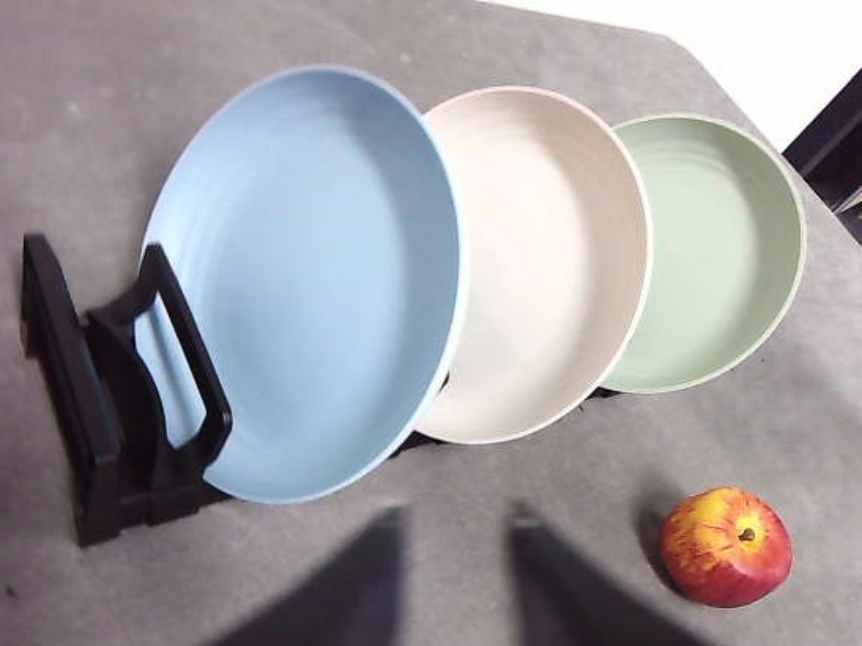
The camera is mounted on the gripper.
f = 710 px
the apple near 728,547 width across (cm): 7.6
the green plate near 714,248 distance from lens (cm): 50.4
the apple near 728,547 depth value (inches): 17.0
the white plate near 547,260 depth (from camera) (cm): 40.2
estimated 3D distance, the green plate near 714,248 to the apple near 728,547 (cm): 20.7
